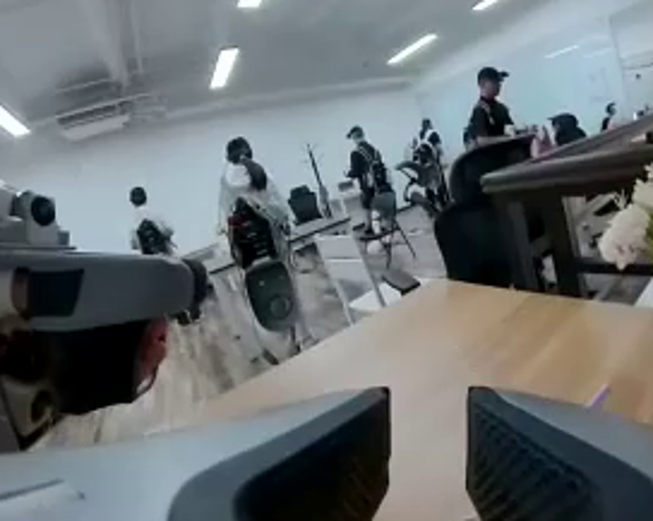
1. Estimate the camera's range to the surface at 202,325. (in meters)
4.366 m
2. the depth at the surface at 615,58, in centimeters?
332.4 cm
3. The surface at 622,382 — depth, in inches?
14.4 in
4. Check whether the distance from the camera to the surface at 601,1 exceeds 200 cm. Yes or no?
Yes
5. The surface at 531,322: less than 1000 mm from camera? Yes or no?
Yes
